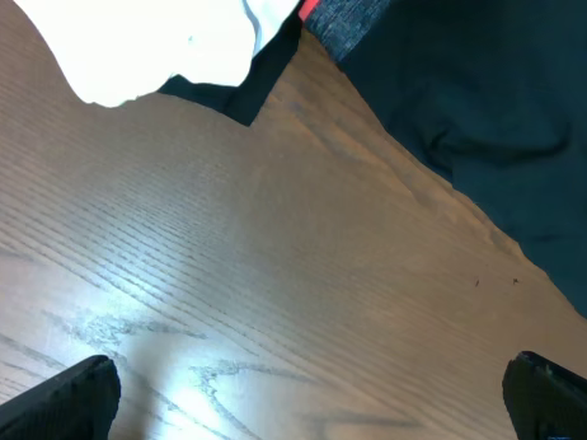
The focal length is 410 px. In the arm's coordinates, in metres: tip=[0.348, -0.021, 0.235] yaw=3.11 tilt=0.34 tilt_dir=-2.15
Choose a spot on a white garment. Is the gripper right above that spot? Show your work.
White garment: pixel (125, 43)
Spot straight below the gripper: (256, 221)
Gap right in the picture ≈ -0.081 m
Gap up in the picture ≈ 0.118 m
Picture right, in the arm's axes = (cos(yaw), sin(yaw)) = (cos(3.11), sin(3.11)) = (-1.000, 0.032)
Picture up, in the arm's axes = (-sin(yaw), cos(yaw)) = (-0.032, -1.000)
Move = gap right · picture right + gap up · picture up = -0.081 · (-1.000, 0.032) + 0.118 · (-0.032, -1.000) = (0.077, -0.121) m
Target = tip + move = (0.348, -0.021) + (0.077, -0.121) = (0.425, -0.142) m
Distance to move = √(0.077² + (-0.121)²) = 0.143 m
Lined up (within 0.02 m)? 0.143 ≥ 0.02, so no
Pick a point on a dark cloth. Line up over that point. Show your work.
Dark cloth: pixel (511, 87)
Spot straight below the gripper: (256, 221)
Gap right in the picture ≈ 0.209 m
Gap up in the picture ≈ 0.111 m
Picture right, in the arm's axes = (cos(yaw), sin(yaw)) = (cos(3.11), sin(3.11)) = (-1.000, 0.032)
Picture up, in the arm's axes = (-sin(yaw), cos(yaw)) = (-0.032, -1.000)
Move = gap right · picture right + gap up · picture up = 0.209 · (-1.000, 0.032) + 0.111 · (-0.032, -1.000) = (-0.213, -0.104) m
Target = tip + move = (0.348, -0.021) + (-0.213, -0.104) = (0.135, -0.125) m
Distance to move = √((-0.213)² + (-0.104)²) = 0.237 m
Lined up to begin with (within 0.02 m)? 0.237 ≥ 0.02, so no
